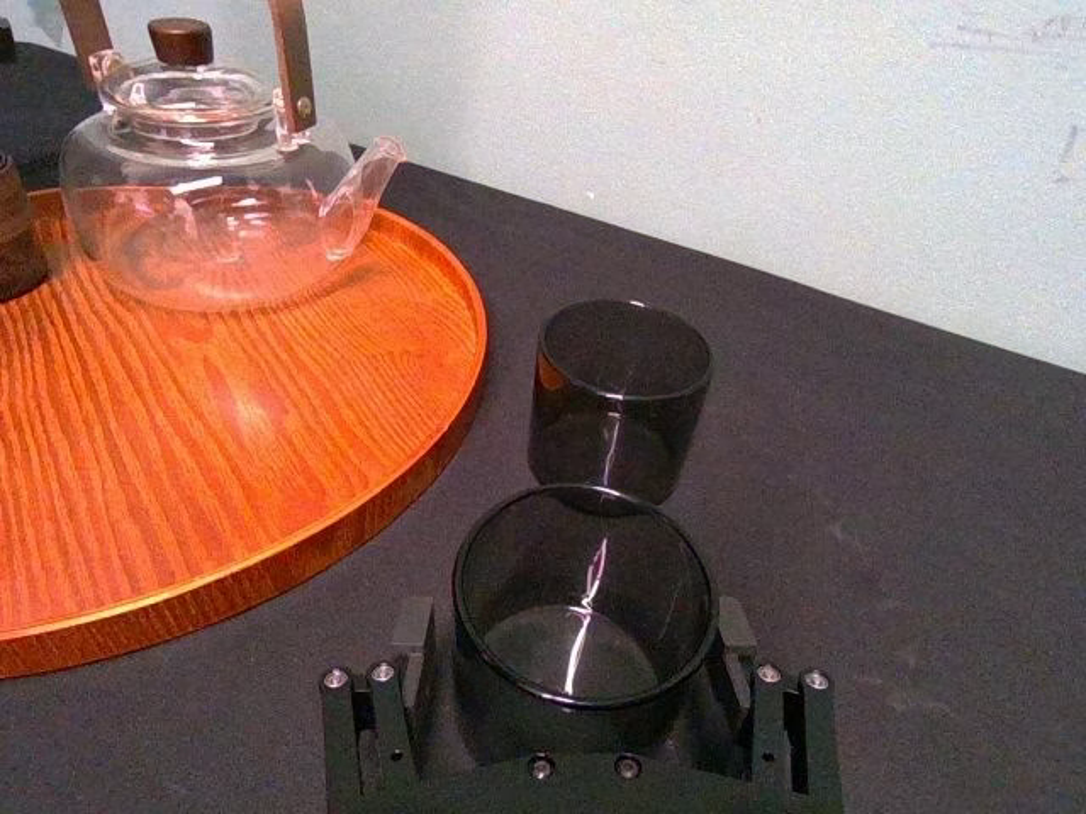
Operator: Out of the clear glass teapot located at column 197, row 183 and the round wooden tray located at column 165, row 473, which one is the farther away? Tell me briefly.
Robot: My answer is the clear glass teapot.
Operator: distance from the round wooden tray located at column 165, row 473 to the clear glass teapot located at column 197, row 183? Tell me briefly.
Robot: Looks like 135 mm.
